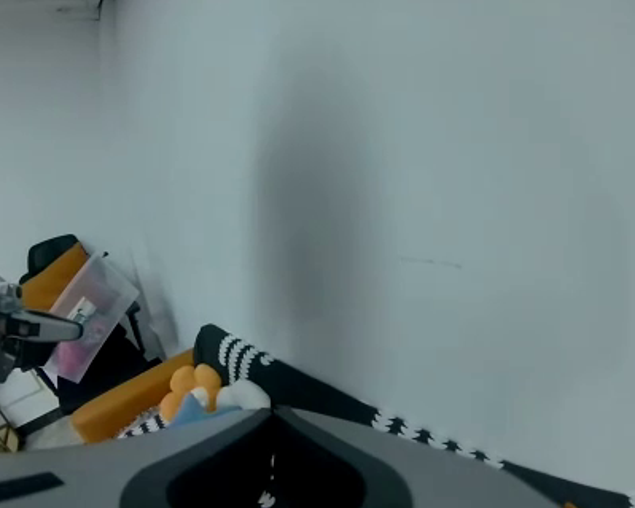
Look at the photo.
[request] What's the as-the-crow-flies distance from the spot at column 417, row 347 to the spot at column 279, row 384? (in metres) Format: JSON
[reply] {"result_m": 0.432}
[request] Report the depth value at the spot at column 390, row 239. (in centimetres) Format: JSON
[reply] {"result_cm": 42.4}
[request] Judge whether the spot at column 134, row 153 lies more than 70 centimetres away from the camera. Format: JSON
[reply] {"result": true}
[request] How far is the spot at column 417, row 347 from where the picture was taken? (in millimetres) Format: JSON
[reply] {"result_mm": 431}
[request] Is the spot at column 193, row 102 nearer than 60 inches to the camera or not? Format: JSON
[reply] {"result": true}
